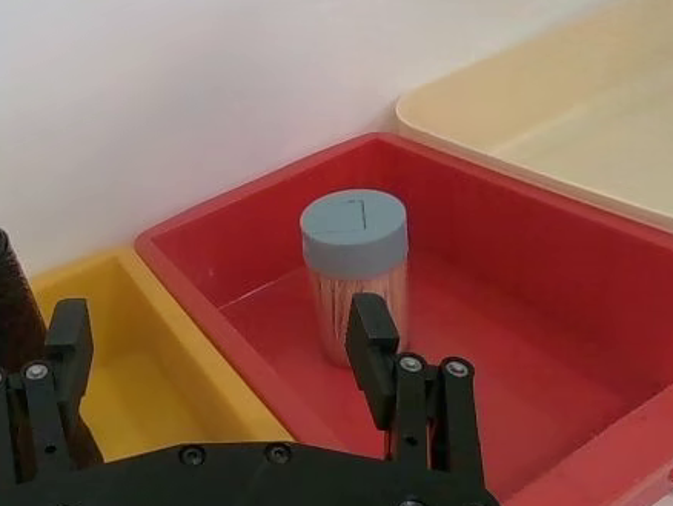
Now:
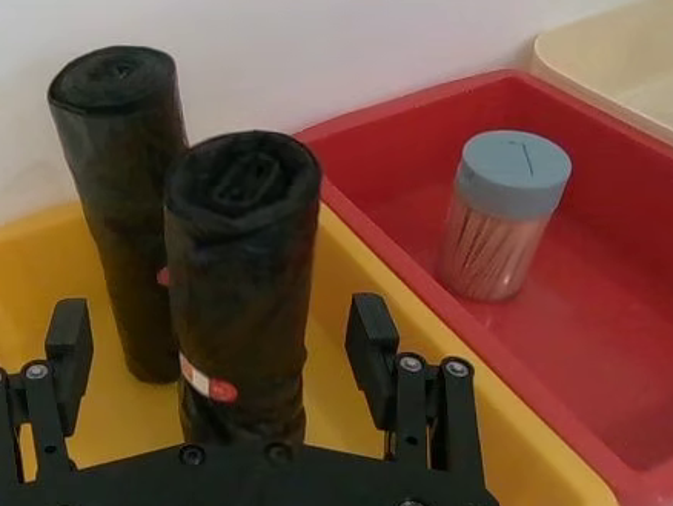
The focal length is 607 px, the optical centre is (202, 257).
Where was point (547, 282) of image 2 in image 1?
[435, 339]
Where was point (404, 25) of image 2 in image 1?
[246, 108]
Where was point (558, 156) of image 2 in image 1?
[394, 206]
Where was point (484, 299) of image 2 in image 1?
hidden
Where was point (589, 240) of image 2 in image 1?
[479, 289]
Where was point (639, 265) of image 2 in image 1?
[528, 306]
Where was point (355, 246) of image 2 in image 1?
[188, 330]
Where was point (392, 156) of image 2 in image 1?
[266, 234]
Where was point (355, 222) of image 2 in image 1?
[195, 305]
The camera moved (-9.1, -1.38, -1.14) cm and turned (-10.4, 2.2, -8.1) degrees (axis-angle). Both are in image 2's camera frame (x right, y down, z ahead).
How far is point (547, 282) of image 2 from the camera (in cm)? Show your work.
Same point in image 1: (435, 339)
Lens distortion: small
Without the rotation = (435, 339) rotated by (10.4, -2.2, 8.1) degrees = (400, 258)
Parallax in x = 400 - 547 = -147 px
Pixels from centre = 400 - 202 = 198 px
Depth = (focal length * move right - pixels from centre * move ahead) / parallax = (607 * (-9.1) - 198 * (-1.14)) / (-147) = (-5523.7 - (-225.72)) / (-147) = -5297.98 / (-147) = 36.0 cm
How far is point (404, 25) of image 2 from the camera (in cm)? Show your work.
Same point in image 1: (246, 108)
Lens distortion: small
Without the rotation = (246, 108) rotated by (10.4, -2.2, 8.1) degrees = (255, -8)
Parallax in x = 255 - 404 = -149 px
Pixels from centre = 255 - 202 = 53 px
Depth = (focal length * move right - pixels from centre * move ahead) / parallax = (607 * (-9.1) - 53 * (-1.14)) / (-149) = (-5523.7 - (-60.42)) / (-149) = -5463.28 / (-149) = 36.7 cm
